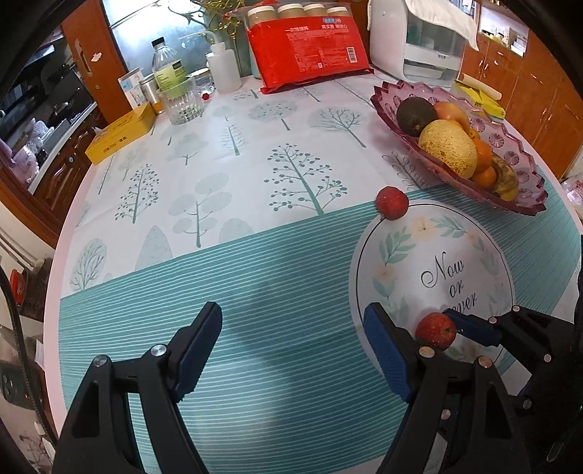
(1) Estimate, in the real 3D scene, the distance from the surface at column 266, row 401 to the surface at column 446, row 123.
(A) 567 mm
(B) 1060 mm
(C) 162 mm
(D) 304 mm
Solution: (D)
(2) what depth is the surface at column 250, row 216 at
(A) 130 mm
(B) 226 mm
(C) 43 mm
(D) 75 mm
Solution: (B)
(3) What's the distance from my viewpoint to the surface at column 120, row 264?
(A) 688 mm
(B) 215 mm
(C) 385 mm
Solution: (B)
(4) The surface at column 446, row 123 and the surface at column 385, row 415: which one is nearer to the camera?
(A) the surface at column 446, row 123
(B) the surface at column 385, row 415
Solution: (B)
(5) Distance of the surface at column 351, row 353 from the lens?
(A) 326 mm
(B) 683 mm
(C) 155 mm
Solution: (C)
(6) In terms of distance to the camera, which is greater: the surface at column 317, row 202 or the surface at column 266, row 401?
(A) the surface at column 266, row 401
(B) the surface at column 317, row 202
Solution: (B)
